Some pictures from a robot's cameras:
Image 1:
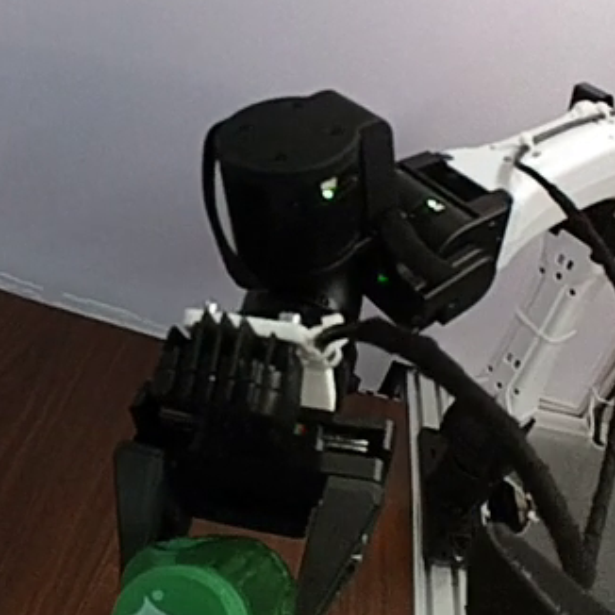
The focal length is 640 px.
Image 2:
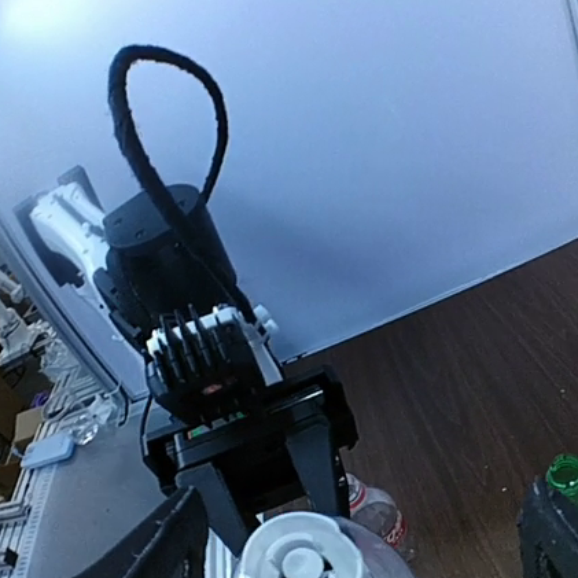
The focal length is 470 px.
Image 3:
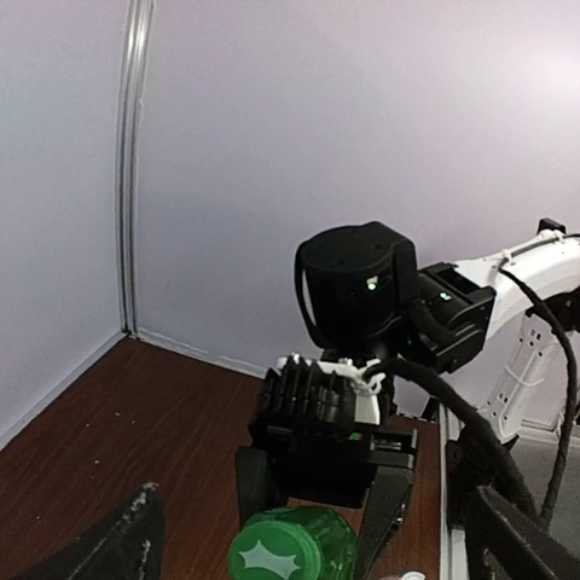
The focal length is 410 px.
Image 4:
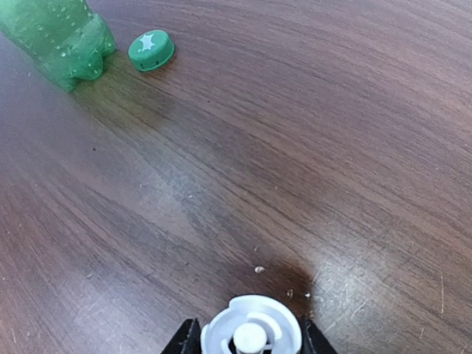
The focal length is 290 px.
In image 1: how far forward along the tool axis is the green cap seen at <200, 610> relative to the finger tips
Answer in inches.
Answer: 0.7 inches
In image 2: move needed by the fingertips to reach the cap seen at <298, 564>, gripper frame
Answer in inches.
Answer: left 0.6 inches / down 0.5 inches / back 0.2 inches
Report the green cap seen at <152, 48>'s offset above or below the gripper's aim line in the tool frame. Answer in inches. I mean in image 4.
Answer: up 3.8 inches
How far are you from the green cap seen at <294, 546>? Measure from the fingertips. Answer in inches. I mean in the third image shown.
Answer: 1.4 inches
